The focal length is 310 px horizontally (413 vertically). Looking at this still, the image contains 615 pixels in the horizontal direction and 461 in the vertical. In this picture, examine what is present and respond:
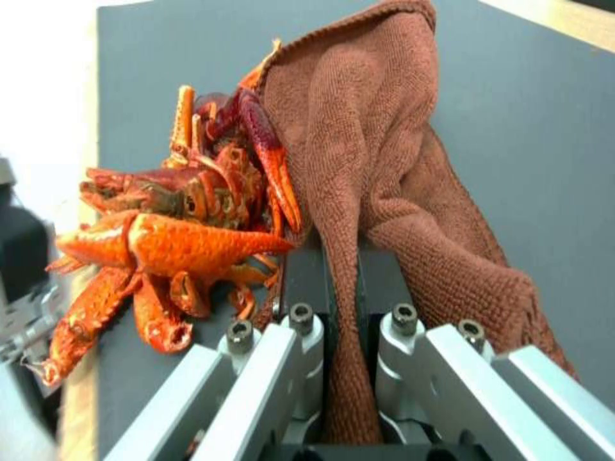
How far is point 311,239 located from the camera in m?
0.12

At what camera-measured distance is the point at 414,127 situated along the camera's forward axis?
6.10 inches

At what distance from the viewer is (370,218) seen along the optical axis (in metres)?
0.13

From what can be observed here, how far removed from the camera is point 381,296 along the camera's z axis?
0.317 ft

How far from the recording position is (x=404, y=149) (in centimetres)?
14.9

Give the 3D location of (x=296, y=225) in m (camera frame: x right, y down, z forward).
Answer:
(-0.005, -0.002, 0.142)

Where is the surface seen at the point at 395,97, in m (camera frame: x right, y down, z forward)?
(0.044, -0.051, 0.155)

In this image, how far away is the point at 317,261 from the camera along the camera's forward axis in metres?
0.11

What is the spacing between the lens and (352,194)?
12.2 cm

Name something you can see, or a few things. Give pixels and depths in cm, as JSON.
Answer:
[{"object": "rust-brown towel", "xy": [385, 160], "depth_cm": 14.4}]

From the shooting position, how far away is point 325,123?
139 mm
